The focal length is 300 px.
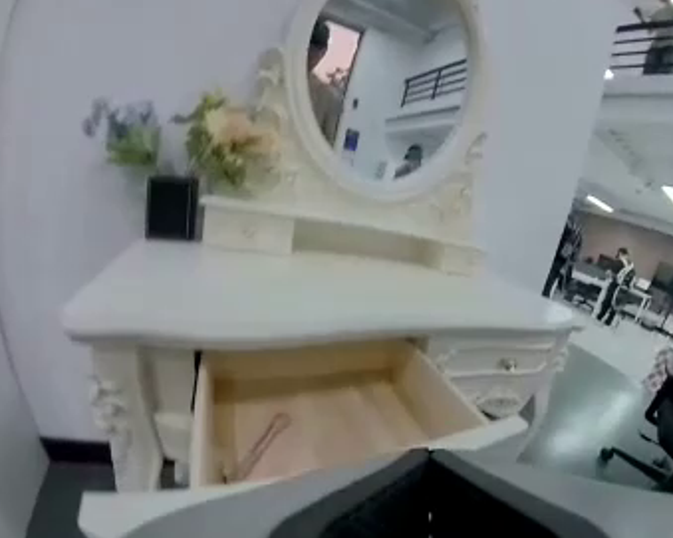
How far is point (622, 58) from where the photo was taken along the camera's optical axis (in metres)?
2.19

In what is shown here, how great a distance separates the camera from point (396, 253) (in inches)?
32.04

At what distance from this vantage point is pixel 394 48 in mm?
732

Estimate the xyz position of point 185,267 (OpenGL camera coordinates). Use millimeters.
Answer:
(-263, 7, -530)

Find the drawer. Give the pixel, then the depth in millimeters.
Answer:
(316, 413), 415 millimeters

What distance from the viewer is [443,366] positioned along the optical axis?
49.9cm

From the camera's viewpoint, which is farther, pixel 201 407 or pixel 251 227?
pixel 251 227

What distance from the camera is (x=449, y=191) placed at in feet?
2.80

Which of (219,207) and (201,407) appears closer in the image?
(201,407)

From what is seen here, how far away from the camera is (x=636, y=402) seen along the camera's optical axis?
4.427ft

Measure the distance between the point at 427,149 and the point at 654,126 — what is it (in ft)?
11.17

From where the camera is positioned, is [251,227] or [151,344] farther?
[251,227]

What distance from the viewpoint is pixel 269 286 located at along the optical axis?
1.630 feet

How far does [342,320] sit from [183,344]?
0.642 feet

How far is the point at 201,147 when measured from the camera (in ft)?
1.93

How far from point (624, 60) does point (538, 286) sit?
3729mm

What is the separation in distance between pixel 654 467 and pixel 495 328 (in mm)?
1201

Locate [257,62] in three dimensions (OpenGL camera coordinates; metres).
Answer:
(-0.202, 0.468, -0.650)
